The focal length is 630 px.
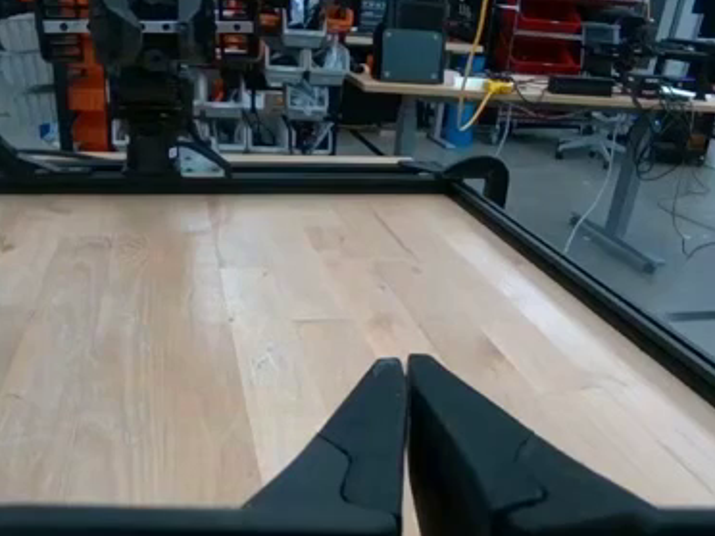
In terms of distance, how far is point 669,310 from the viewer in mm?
2570

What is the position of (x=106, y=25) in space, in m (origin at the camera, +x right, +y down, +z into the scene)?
(-0.203, -0.196, 0.496)

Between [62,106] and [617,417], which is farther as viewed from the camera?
[62,106]

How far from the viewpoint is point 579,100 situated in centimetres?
267.7

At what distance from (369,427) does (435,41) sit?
105.50 inches

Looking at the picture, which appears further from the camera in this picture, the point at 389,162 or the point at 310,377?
the point at 389,162

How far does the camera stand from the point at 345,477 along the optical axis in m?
0.064

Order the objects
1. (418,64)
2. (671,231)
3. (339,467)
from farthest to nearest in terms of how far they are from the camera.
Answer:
(671,231) → (418,64) → (339,467)

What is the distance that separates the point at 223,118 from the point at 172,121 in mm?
1924

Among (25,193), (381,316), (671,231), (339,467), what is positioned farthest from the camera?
(671,231)

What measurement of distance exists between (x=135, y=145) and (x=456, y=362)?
18.22 inches

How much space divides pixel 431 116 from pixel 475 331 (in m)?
3.177

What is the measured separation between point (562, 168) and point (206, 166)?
4172mm

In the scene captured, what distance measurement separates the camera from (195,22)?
1.711ft

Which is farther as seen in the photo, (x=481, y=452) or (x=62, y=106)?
(x=62, y=106)

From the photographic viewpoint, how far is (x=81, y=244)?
1.889 ft

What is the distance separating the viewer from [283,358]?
423mm

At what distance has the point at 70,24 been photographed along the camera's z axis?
1.680 feet

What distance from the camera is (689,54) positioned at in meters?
3.721

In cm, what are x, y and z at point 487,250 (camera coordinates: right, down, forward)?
(13.3, -1.8, 64.7)

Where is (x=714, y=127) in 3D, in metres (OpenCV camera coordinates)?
(2.552, -1.006, 4.525)

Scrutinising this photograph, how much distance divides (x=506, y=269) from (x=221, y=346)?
0.296 meters

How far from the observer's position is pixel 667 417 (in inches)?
15.76
